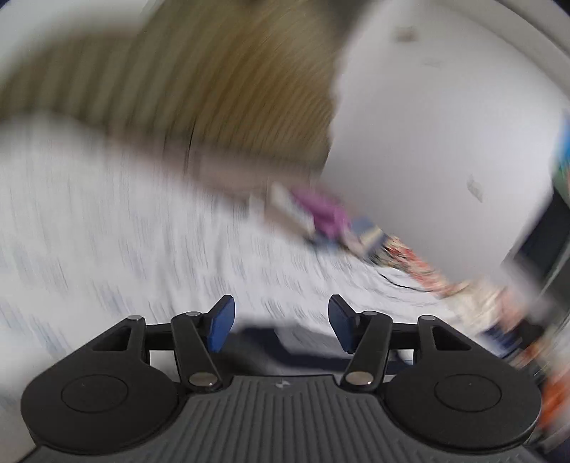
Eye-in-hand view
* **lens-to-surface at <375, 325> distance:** 0.09 metres.
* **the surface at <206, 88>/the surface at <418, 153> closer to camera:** The surface at <206, 88>.
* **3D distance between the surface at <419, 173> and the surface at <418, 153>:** 0.16 metres.
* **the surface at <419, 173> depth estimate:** 1.84 metres.
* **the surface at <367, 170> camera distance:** 2.01 metres.
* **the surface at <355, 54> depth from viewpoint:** 1.41 metres.
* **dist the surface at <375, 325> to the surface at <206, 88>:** 0.87 metres.
